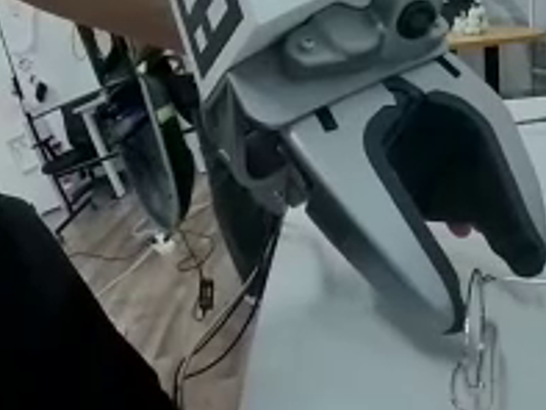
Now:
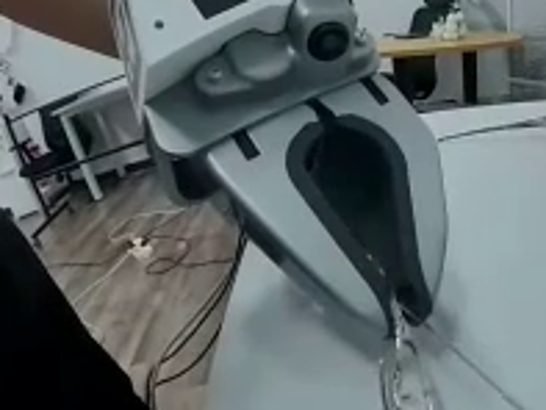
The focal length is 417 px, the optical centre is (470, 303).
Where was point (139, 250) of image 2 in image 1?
[163, 246]
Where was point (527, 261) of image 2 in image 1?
out of view
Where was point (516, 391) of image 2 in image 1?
out of view
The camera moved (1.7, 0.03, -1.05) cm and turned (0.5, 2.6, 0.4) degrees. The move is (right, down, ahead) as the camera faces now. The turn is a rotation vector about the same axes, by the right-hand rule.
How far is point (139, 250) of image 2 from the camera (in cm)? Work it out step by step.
Match in image 1: (163, 246)
Lens distortion: too large to triangulate
Depth: about 178.9 cm
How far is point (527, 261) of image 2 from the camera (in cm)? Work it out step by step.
Match in image 1: out of view, so can't triangulate
Depth: about 27.4 cm
